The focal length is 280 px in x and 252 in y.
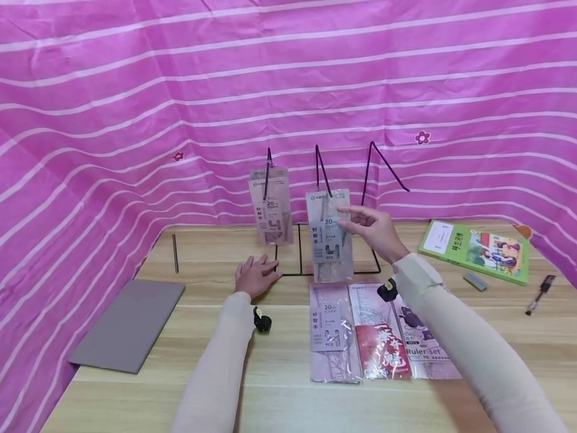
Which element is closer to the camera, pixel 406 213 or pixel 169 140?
pixel 169 140

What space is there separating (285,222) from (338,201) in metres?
0.166

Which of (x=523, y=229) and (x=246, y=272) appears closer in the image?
(x=246, y=272)

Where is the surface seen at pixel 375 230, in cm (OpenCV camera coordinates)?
(15.6, 2.7, 50.6)

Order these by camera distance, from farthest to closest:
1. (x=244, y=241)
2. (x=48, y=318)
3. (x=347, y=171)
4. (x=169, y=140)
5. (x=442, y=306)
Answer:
(x=244, y=241), (x=347, y=171), (x=169, y=140), (x=48, y=318), (x=442, y=306)

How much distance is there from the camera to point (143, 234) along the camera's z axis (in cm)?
74.4

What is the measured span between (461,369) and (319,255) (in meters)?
0.290

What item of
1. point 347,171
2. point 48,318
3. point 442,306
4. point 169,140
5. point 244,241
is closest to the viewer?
point 442,306

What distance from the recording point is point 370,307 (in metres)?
0.589

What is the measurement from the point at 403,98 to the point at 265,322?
588mm

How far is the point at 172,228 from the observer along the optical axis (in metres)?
0.857

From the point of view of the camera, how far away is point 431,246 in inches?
28.40

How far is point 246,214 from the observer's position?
81.3 cm

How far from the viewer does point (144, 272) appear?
2.336ft

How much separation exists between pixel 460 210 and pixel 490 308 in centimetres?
31.2

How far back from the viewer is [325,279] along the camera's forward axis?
1.954ft

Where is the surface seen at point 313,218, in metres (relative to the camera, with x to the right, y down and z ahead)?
(0.048, 0.005, 0.551)

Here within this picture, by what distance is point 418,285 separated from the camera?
1.465 feet

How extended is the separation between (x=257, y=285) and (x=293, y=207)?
0.266m

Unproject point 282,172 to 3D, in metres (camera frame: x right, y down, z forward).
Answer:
(-0.015, -0.108, 0.618)

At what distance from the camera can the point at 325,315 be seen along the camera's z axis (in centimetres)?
57.9

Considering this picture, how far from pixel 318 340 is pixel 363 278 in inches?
7.69

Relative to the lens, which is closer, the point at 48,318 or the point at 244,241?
the point at 48,318
